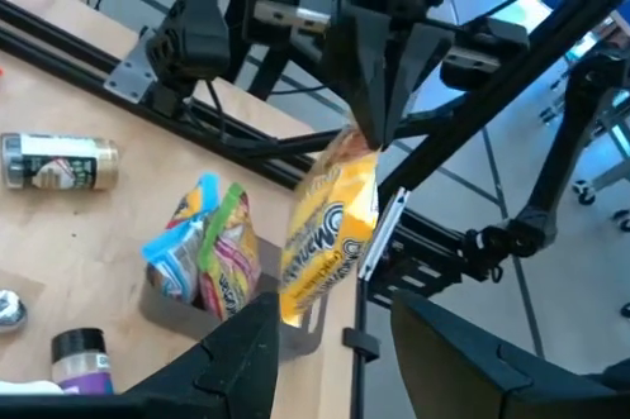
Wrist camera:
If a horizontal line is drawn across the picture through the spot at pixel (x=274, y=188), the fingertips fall below it.
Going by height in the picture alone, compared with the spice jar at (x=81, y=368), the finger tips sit higher.
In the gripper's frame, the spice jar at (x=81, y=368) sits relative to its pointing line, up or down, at 6.8 in down.
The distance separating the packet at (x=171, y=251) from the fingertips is 10.9 in.
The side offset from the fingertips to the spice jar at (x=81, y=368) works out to 7.6 in to the left.
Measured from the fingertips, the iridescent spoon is 14.8 in away.
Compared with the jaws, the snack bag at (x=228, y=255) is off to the left.
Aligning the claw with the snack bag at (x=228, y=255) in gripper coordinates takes 3.0 in to the left and 4.2 in down.
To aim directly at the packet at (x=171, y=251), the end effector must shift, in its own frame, down.
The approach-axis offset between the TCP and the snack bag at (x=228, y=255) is 11.1 in.
